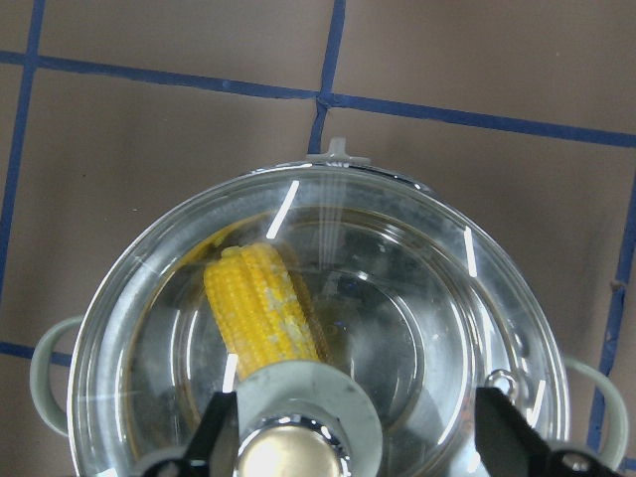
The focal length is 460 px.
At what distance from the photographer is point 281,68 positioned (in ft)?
1.177

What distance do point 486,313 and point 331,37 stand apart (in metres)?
0.238

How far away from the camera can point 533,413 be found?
22.6cm

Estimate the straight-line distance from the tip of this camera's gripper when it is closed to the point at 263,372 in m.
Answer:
0.049

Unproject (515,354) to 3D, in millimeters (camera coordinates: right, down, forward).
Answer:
(96, 57, 228)

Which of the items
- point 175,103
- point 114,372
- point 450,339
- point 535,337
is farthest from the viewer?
point 175,103

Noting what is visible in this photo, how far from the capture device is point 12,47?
378 millimetres

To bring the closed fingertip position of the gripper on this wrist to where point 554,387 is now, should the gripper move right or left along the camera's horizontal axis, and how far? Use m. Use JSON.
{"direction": "right", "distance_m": 0.100}

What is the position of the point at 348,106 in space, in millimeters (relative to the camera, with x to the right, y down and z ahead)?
(22, -101, 355)

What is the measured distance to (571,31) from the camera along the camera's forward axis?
0.340 m

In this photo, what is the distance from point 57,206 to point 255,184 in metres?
0.234

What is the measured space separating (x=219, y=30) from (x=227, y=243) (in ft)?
0.638

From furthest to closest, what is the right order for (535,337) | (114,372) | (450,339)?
(450,339) → (114,372) → (535,337)

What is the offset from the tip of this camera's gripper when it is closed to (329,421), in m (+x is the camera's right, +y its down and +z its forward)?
(-0.008, 0.013, 0.019)

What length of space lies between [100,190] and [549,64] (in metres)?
0.359

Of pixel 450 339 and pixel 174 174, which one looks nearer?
pixel 450 339

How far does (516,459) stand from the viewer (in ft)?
0.383

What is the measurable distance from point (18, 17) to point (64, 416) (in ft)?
1.064

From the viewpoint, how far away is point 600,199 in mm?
340

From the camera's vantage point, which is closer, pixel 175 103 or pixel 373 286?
pixel 373 286

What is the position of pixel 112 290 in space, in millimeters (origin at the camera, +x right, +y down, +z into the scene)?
(-104, 26, 232)

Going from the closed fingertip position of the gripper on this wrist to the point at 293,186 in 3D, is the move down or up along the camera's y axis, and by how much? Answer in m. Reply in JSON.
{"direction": "up", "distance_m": 0.084}

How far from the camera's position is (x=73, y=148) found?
1.226 feet

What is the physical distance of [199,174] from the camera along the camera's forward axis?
36.5 centimetres

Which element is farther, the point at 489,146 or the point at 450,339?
the point at 489,146

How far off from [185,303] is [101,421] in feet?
0.247

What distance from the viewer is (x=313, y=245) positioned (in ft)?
0.982
